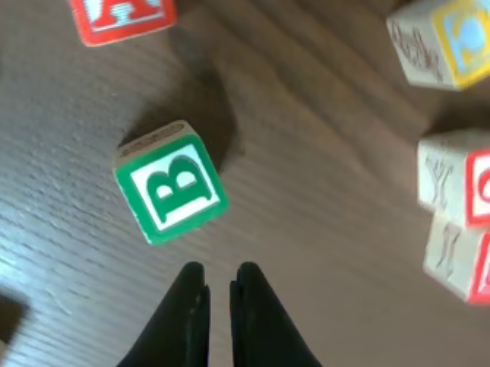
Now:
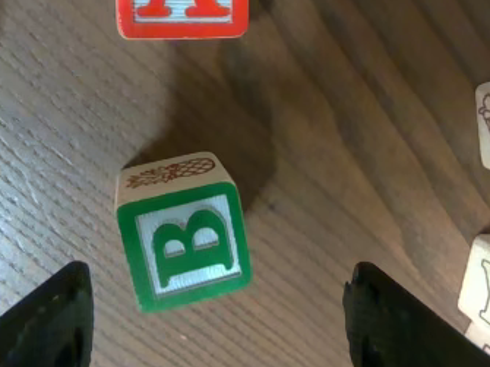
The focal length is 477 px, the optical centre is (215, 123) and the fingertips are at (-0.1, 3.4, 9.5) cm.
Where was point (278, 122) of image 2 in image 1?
[229, 84]
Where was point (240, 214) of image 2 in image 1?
[207, 157]
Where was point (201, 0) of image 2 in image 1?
[137, 5]
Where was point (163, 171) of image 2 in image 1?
[146, 141]
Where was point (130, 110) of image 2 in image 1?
[112, 102]
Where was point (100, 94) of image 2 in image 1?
[86, 95]
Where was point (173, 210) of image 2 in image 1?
[156, 164]
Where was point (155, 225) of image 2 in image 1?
[145, 178]
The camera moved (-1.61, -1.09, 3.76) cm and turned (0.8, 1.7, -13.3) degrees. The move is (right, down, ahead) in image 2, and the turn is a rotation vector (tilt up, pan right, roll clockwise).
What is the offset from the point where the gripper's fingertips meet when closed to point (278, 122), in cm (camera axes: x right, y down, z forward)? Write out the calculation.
In image 1: (229, 84)
Lens distortion: small
With the camera's turn undone = (229, 84) rotated by (-0.8, -1.7, 13.3) degrees = (223, 93)
Shift in x = 223 - 278 = -55 px
Pixels from centre = 223 - 215 = 8 px
Depth = (focal length × move right - pixels from centre × move ahead) / shift = (477 × (-1.61) - 8 × 3.76) / (-55) = (-767.97 - 30.08) / (-55) = -798.05 / (-55) = 14.5 cm
Right of the camera = (x - centre x) × depth / focal length = (278 - 215) × 14.5 / 477 = 1.9 cm
Down from the camera = (y - centre y) × depth / focal length = (122 - 123) × 14.5 / 477 = 0.0 cm
From the fingertips = (right, down, depth) - fingertips = (1.9, 0.0, 14.5) - (-0.1, 3.4, 9.5) = (2.0, -3.4, 5.0) cm
Between the fingers? no
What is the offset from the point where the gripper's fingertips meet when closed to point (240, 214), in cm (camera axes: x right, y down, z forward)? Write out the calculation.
In image 1: (207, 157)
Lens distortion: small
With the camera's turn undone = (207, 157) rotated by (-0.8, -1.7, 13.3) degrees = (185, 159)
Shift in x = 185 - 240 = -55 px
Pixels from centre = 185 - 215 = -30 px
Depth = (focal length × move right - pixels from centre × move ahead) / shift = (477 × (-1.61) - (-30) × 3.76) / (-55) = (-767.97 - (-112.8)) / (-55) = -655.17 / (-55) = 11.9 cm
Right of the camera = (x - centre x) × depth / focal length = (240 - 215) × 11.9 / 477 = 0.6 cm
Down from the camera = (y - centre y) × depth / focal length = (214 - 123) × 11.9 / 477 = 2.3 cm
From the fingertips = (right, down, depth) - fingertips = (0.6, 2.3, 11.9) - (-0.1, 3.4, 9.5) = (0.7, -1.1, 2.4) cm
Between the fingers? no
